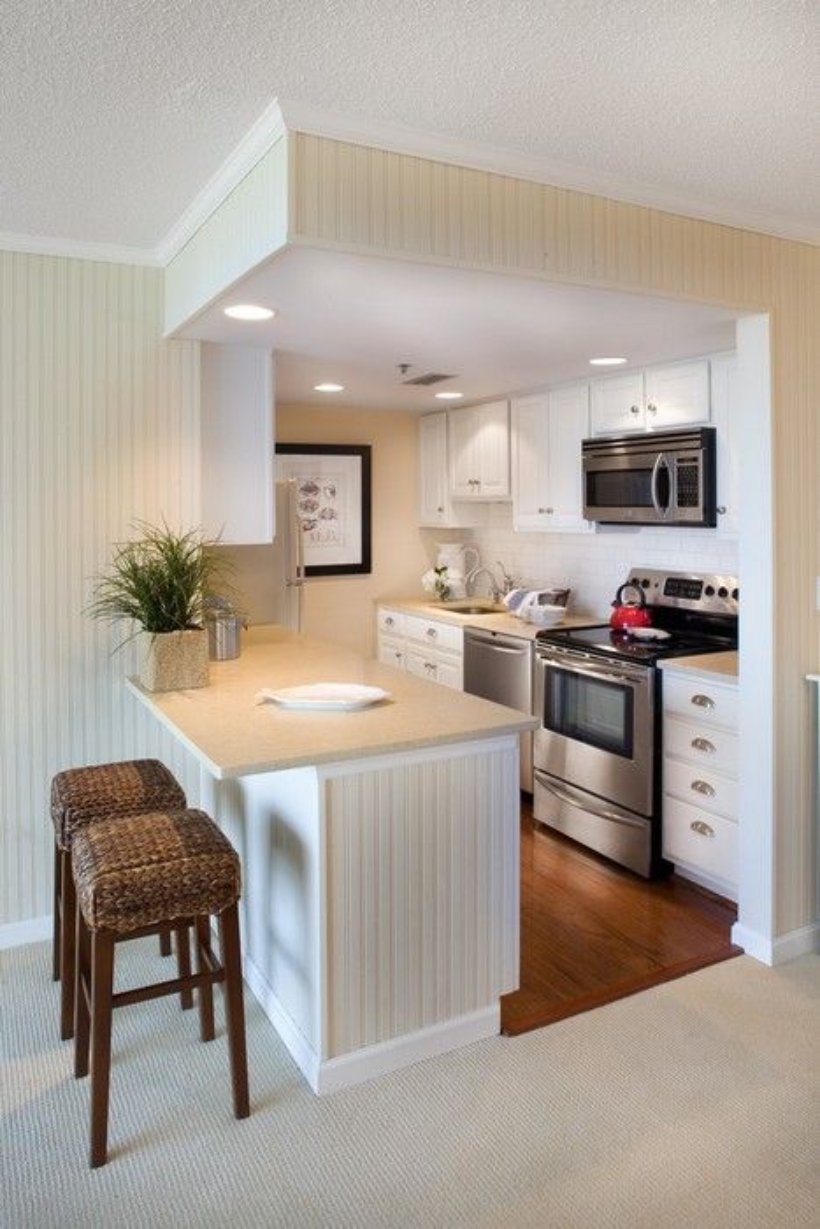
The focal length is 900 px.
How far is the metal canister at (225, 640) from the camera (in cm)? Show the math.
Endpoints: (225, 613), (225, 661)
Physical span ≈ 18.2 cm
Apparent span = 661 - 613 = 48 px
Depth = focal length × physical span / apparent span = 900 × 18.2 / 48 = 341.2 cm
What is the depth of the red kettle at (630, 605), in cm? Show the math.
Endpoints: (629, 579), (629, 630)
Physical span ≈ 24.2 cm
Apparent span = 630 - 579 = 51 px
Depth = focal length × physical span / apparent span = 900 × 24.2 / 51 = 427.1 cm
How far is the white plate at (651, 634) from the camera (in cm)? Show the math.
Endpoints: (626, 633), (670, 636)
Physical span ≈ 20.1 cm
Apparent span = √((670 - 626)² + (636 - 633)²) = 44 px
Depth = focal length × physical span / apparent span = 900 × 20.1 / 44 = 411.1 cm
